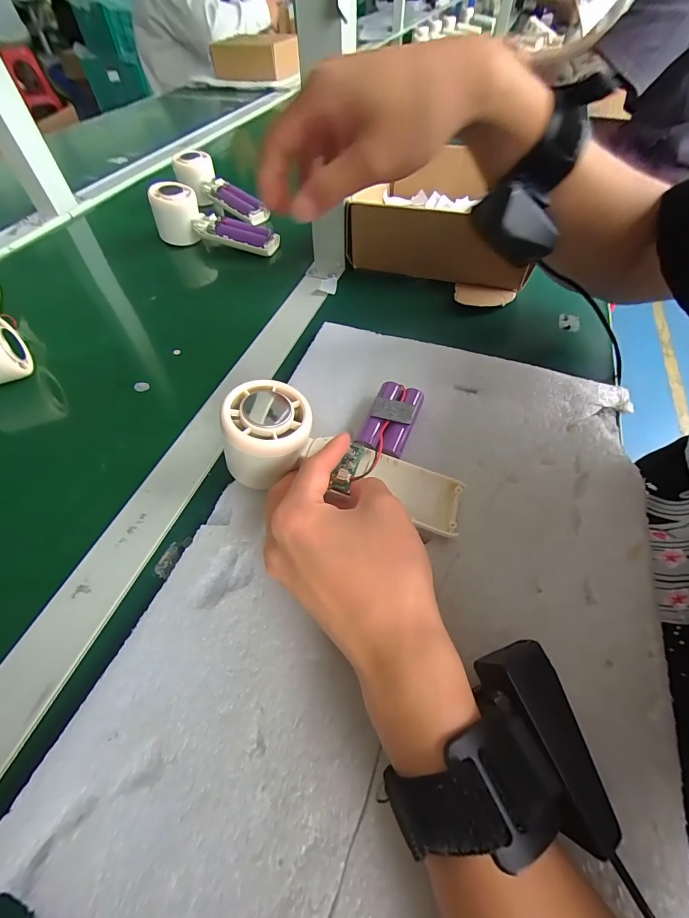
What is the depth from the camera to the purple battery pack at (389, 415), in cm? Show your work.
Opposite edges: (401, 385), (375, 451)
True size across the view ≈ 5.5 cm
Apparent size = √((401 − 375)² + (451 − 385)²) = 71 px
Focal length ≈ 370 px
Distance from the camera = focal length × true size / apparent size = 370 × 5.5 / 71 = 28.7 cm
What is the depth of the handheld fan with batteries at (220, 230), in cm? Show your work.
Opposite edges: (147, 190), (272, 256)
True size across the view ≈ 17.9 cm
Apparent size = √((272 − 147)² + (256 − 190)²) = 141 px
Distance from the camera = focal length × true size / apparent size = 370 × 17.9 / 141 = 47.0 cm
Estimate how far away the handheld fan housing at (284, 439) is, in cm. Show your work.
Opposite edges: (221, 423), (463, 485)
True size across the view ≈ 16.5 cm
Apparent size = √((463 − 221)² + (485 − 423)²) = 250 px
Distance from the camera = focal length × true size / apparent size = 370 × 16.5 / 250 = 24.4 cm
